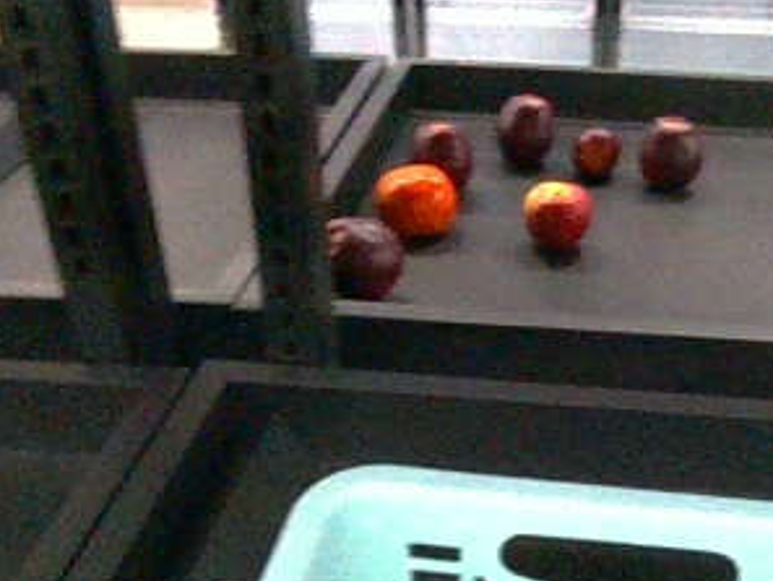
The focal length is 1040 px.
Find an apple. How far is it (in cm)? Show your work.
Location: (558, 207)
Opposite edges: (558, 181), (558, 251)
Apparent size = 251 - 181 = 70 px
Physical size ≈ 7.5 cm
Depth = focal length * physical size / apparent size = 1040 * 7.5 / 70 = 111.4 cm
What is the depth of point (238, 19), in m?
0.642
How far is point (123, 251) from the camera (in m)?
0.767
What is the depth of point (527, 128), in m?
1.316
